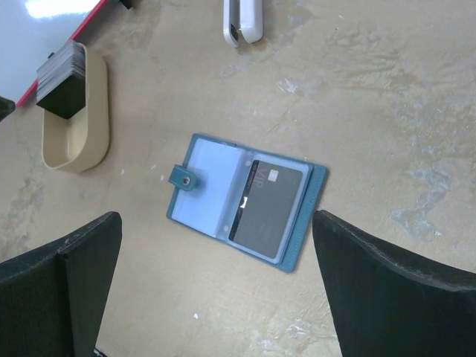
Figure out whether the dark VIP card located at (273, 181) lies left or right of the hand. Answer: right
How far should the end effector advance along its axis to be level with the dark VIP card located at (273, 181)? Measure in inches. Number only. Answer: 4.5
